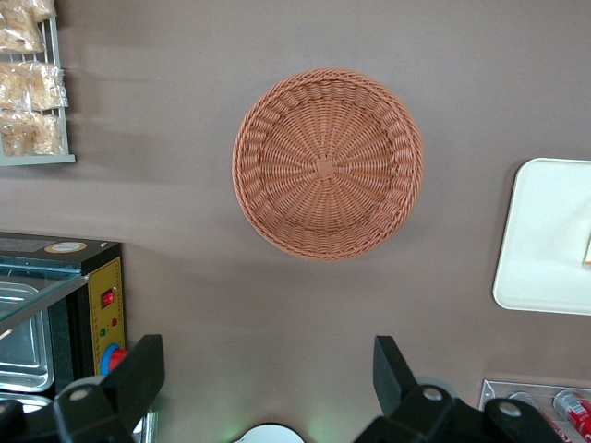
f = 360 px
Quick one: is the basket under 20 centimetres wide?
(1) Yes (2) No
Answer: (2) No
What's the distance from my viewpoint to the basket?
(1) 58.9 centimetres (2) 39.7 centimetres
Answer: (1) 58.9 centimetres
